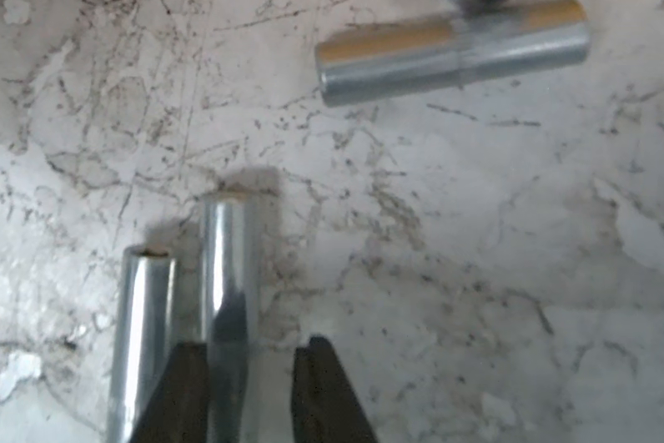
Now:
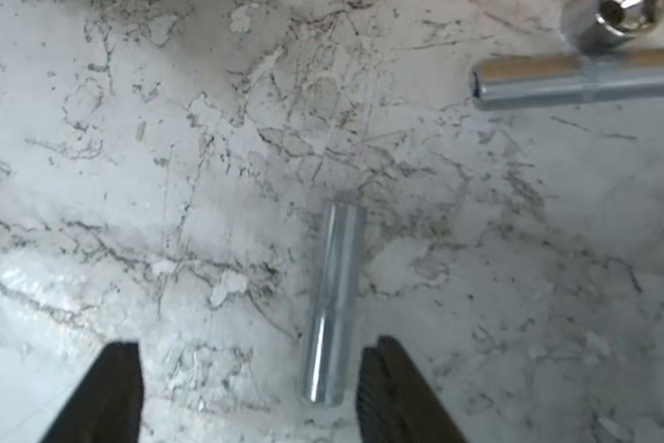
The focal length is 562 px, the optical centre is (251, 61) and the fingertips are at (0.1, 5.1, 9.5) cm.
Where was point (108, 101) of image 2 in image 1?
out of view
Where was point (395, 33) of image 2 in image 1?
[219, 7]
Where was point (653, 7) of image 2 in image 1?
out of view
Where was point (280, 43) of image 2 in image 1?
[70, 35]
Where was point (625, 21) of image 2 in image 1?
out of view
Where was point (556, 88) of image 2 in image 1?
[422, 65]
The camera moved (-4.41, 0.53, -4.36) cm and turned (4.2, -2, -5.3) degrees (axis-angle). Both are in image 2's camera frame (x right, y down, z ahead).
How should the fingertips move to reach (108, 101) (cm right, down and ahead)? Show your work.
In image 1: out of view, so can't triangulate
Depth ≈ 17.5 cm
Right of the camera ≈ -4.5 cm
Down from the camera ≈ 1.1 cm
From the fingertips = (right, down, depth) − fingertips = (-4.5, 1.1, 17.5) − (0.1, 5.1, 9.5) = (-4.6, -4.0, 8.0) cm
If I closed now, would that point be between the fingertips? no
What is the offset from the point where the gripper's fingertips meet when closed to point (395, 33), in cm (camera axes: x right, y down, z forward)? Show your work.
In image 1: (219, 7)
Lens distortion: small
Without the rotation = (219, 7) rotated by (-4.2, 2, 5.3) degrees = (242, 47)
Parallax in x = 242 − 395 = -153 px
Pixels from centre = 242 − 251 = -9 px
Depth = (focal length × move right − pixels from centre × move ahead) ÷ parallax = (562 × (-4.41) − (-9) × (-4.36)) ÷ (-153) = (-2478.42 − 39.24) ÷ (-153) = -2517.66 ÷ (-153) = 16.5 cm
Right of the camera = (x − centre x) × depth ÷ focal length = (395 − 251) × 16.5 ÷ 562 = 4.2 cm
Down from the camera = (y − centre y) × depth ÷ focal length = (33 − 61) × 16.5 ÷ 562 = -0.8 cm
From the fingertips = (right, down, depth) − fingertips = (4.2, -0.8, 16.5) − (0.1, 5.1, 9.5) = (4.1, -5.9, 7.0) cm
If I closed now, would that point be between the fingertips? no
